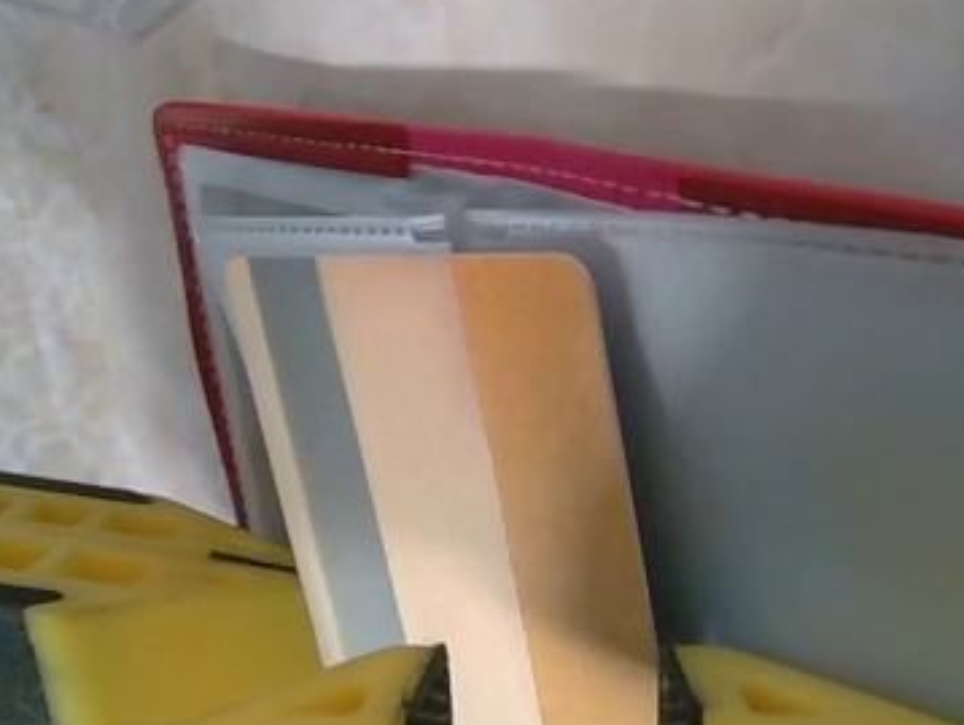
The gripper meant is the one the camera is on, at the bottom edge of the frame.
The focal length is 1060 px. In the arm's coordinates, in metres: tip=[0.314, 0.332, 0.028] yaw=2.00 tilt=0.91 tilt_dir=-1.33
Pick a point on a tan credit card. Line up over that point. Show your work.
Tan credit card: at (459, 475)
Spot straight below the gripper: (614, 668)
Error right in the image ≈ -0.015 m
Error up in the image ≈ 0.016 m
Image right, in the arm's axes = (cos(yaw), sin(yaw)) = (cos(2.00), sin(2.00)) = (-0.416, 0.909)
Image up, in the arm's axes = (-sin(yaw), cos(yaw)) = (-0.909, -0.416)
Move = error right × image right + error up × image up = -0.015 × (-0.416, 0.909) + 0.016 × (-0.909, -0.416) = (-0.008, -0.020) m
Target = tip + move = (0.314, 0.332) + (-0.008, -0.020) = (0.306, 0.312) m
Length of the move = √((-0.008)² + (-0.020)²) = 0.022 m
Already lined up (within 0.02 m)? 0.022 ≥ 0.02, so no
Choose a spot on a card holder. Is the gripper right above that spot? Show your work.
Card holder: at (849, 448)
Spot straight below the gripper: (614, 668)
Error right in the image ≈ 0.017 m
Error up in the image ≈ 0.026 m
Image right, in the arm's axes = (cos(yaw), sin(yaw)) = (cos(2.00), sin(2.00)) = (-0.416, 0.909)
Image up, in the arm's axes = (-sin(yaw), cos(yaw)) = (-0.909, -0.416)
Move = error right × image right + error up × image up = 0.017 × (-0.416, 0.909) + 0.026 × (-0.909, -0.416) = (-0.031, 0.005) m
Target = tip + move = (0.314, 0.332) + (-0.031, 0.005) = (0.283, 0.337) m
Length of the move = √((-0.031)² + 0.005²) = 0.031 m
Lined up (within 0.02 m)? 0.031 ≥ 0.02, so no
